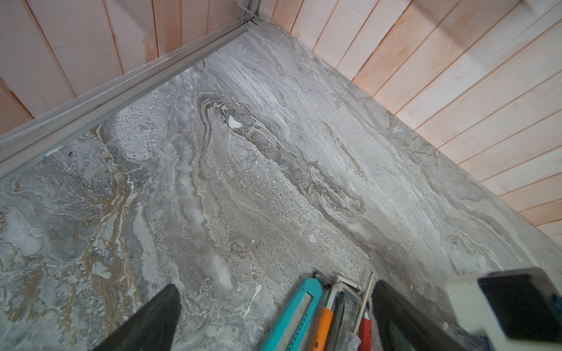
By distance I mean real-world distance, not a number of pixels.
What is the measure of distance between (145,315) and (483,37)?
599 millimetres

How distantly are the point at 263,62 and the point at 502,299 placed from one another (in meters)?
0.40

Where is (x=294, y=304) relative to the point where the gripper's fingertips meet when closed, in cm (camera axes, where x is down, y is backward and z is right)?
(6.7, -10.7, 2.0)

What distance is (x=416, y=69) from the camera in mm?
430

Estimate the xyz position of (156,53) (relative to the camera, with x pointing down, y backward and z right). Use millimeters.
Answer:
(-199, -328, -199)

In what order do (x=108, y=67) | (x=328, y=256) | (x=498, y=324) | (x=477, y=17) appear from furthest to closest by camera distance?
(x=477, y=17)
(x=108, y=67)
(x=328, y=256)
(x=498, y=324)

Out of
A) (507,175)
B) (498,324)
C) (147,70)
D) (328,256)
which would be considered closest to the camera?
(498,324)

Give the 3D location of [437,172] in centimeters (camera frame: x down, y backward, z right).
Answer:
(-1.8, -43.6, 35.8)

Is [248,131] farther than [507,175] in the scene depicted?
No

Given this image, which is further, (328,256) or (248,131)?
(248,131)

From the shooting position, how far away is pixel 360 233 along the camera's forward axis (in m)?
0.28

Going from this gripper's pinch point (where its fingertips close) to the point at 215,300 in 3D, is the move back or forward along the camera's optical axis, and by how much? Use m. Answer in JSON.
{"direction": "forward", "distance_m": 0.090}

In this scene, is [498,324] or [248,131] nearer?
[498,324]

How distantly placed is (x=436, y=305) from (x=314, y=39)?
53.6 centimetres

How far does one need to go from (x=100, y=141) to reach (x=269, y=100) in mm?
230

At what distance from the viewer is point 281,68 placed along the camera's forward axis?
0.38 meters

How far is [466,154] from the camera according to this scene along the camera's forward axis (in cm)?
49.5

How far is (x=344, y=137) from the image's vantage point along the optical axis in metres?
0.36

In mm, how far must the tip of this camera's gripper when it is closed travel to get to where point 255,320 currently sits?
123

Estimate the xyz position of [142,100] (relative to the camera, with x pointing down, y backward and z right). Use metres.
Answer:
(-0.093, -0.243, -0.164)

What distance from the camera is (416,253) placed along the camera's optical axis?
0.30 m

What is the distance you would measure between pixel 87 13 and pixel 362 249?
1.398 feet

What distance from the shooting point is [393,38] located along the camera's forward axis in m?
0.41

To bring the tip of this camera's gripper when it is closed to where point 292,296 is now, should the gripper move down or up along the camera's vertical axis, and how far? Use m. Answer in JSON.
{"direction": "down", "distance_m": 0.063}

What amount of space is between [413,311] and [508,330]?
0.10 meters

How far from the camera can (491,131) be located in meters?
0.45

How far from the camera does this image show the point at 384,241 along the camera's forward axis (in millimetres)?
291
